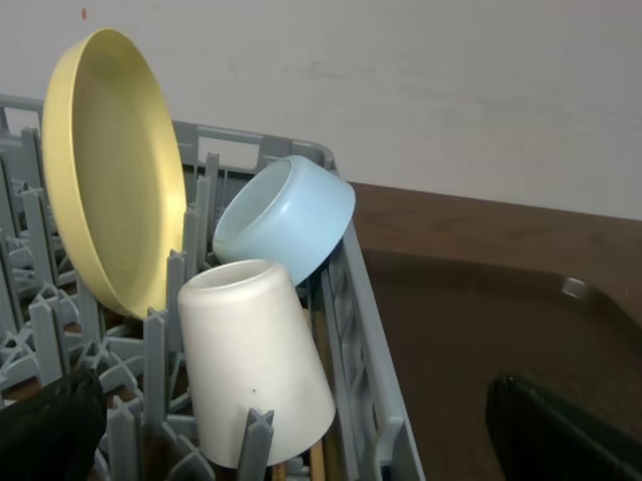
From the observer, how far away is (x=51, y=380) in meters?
0.213

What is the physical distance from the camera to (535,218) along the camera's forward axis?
648 millimetres

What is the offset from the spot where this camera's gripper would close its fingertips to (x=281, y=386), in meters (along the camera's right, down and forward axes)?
(-0.011, 0.034, 0.105)

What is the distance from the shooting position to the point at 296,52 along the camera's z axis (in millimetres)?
537

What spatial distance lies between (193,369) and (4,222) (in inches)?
10.08

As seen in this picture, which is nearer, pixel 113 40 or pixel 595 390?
pixel 113 40

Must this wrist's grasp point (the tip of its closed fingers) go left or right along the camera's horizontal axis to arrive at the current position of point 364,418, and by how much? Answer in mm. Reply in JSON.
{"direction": "right", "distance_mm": 28}

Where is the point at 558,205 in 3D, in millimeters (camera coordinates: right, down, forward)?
(365, -55, 693)

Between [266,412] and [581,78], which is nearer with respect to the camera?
[266,412]

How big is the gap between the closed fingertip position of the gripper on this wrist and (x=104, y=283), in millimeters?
157

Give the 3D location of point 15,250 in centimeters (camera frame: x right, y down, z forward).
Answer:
(-25.3, 0.8, 34.1)

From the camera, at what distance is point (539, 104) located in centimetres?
60.9

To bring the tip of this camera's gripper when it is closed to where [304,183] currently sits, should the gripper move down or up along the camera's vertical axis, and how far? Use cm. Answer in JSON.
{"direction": "up", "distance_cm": 7.3}

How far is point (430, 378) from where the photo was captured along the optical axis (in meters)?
0.334

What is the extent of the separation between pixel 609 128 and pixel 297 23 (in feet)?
1.517

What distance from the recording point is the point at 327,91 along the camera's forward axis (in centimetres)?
56.7

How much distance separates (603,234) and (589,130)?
151mm

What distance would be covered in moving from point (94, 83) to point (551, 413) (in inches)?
11.48

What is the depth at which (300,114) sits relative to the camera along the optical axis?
577 mm

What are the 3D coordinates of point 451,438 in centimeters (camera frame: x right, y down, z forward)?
(8.5, 13.1, 29.0)

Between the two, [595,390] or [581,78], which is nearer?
[595,390]

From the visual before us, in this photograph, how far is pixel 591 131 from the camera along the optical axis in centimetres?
63.7

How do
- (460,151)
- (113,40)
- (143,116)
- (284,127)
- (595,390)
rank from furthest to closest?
1. (460,151)
2. (284,127)
3. (595,390)
4. (143,116)
5. (113,40)

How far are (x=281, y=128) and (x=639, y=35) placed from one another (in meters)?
0.473

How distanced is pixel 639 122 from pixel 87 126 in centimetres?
71.1

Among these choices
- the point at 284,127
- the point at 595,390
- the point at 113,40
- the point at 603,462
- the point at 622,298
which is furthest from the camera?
the point at 284,127

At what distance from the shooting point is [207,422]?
203mm
